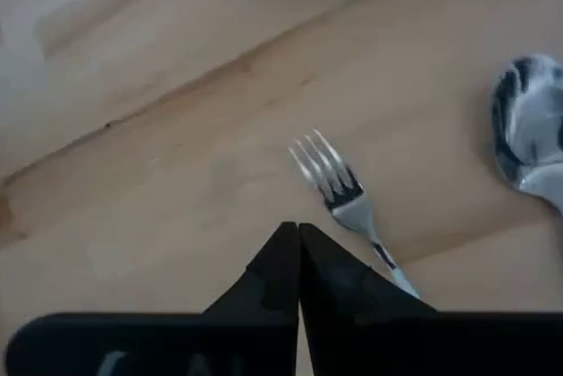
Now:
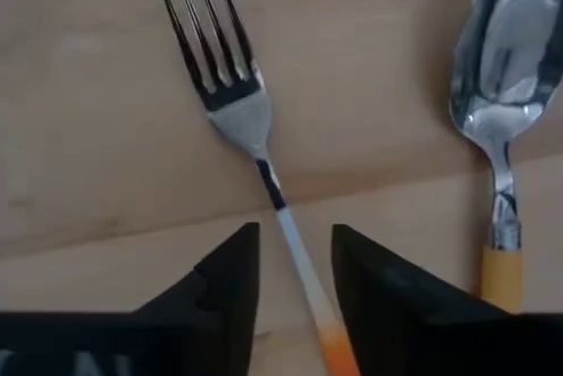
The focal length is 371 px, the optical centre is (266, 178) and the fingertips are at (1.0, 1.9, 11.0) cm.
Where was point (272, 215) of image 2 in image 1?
[389, 274]
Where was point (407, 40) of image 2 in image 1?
[456, 134]
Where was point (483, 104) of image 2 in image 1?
[527, 168]
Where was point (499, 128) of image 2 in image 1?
[558, 180]
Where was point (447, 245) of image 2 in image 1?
[549, 281]
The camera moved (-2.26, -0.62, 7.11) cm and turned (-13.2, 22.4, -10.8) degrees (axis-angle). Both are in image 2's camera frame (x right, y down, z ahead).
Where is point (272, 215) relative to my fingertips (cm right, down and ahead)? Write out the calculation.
Match in image 1: (389, 274)
Lens distortion: small
With the camera's turn undone = (389, 274) rotated by (13.2, -22.4, 10.8) degrees = (228, 190)
Disparity in x = 228 - 272 = -44 px
Pixels from centre = 228 - 266 = -38 px
Depth = (focal length * move right - pixels from centre * move ahead) / disparity = (371 * (-2.26) - (-38) * 7.11) / (-44) = (-838.46 - (-270.18)) / (-44) = -568.28 / (-44) = 12.9 cm
Right of the camera = (x - centre x) * depth / focal length = (272 - 266) * 12.9 / 371 = 0.2 cm
Down from the camera = (y - centre y) * depth / focal length = (215 - 178) * 12.9 / 371 = 1.3 cm
Offset = (right, down, depth) - fingertips = (0.2, 1.3, 12.9) - (1.0, 1.9, 11.0) = (-0.8, -0.6, 1.9) cm
Would closing now pinch that exact spot? no
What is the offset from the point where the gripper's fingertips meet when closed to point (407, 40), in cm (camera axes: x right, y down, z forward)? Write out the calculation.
Match in image 1: (456, 134)
Lens distortion: small
With the camera's turn undone = (456, 134) rotated by (13.2, -22.4, 10.8) degrees = (313, 75)
Disparity in x = 313 - 407 = -94 px
Pixels from centre = 313 - 266 = 47 px
Depth = (focal length * move right - pixels from centre * move ahead) / disparity = (371 * (-2.26) - 47 * 7.11) / (-94) = (-838.46 - 334.17) / (-94) = -1172.63 / (-94) = 12.5 cm
Right of the camera = (x - centre x) * depth / focal length = (407 - 266) * 12.5 / 371 = 4.8 cm
Down from the camera = (y - centre y) * depth / focal length = (40 - 178) * 12.5 / 371 = -4.6 cm
Offset = (right, down, depth) - fingertips = (4.8, -4.6, 12.5) - (1.0, 1.9, 11.0) = (3.8, -6.5, 1.5) cm
Would closing now pinch that exact spot? no
